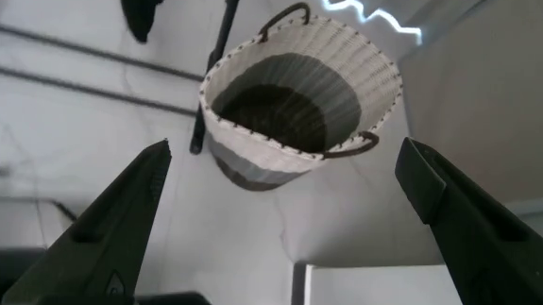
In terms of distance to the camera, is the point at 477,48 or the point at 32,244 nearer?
the point at 32,244

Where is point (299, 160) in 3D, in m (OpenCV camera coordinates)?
(0.057, 0.015, 0.622)

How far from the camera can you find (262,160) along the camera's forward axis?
68.4cm

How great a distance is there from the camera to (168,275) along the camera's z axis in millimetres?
850

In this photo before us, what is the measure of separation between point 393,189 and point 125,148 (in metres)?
1.00

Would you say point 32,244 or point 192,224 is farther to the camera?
point 192,224

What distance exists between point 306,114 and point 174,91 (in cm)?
46.1

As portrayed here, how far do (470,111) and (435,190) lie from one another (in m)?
1.21

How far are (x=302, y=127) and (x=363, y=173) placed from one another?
0.33 meters

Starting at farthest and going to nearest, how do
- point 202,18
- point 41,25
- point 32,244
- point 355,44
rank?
1. point 202,18
2. point 41,25
3. point 355,44
4. point 32,244

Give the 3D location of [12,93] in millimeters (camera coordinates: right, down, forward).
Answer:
(-759, -175, 856)

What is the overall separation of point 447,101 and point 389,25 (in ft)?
1.83

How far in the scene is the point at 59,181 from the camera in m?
0.83

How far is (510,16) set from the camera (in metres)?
1.11

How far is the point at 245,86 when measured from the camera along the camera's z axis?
2.963 ft

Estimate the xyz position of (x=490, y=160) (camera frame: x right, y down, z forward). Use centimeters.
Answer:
(75.5, 2.6, 106.1)

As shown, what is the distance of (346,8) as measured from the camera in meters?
1.50

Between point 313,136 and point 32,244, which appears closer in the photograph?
point 32,244

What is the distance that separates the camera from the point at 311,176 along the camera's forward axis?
43.73 inches

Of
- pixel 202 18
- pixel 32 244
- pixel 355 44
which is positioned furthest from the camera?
pixel 202 18

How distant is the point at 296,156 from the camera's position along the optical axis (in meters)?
0.61

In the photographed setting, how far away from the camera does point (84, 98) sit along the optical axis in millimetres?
924

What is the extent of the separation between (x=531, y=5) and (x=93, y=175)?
152.6cm
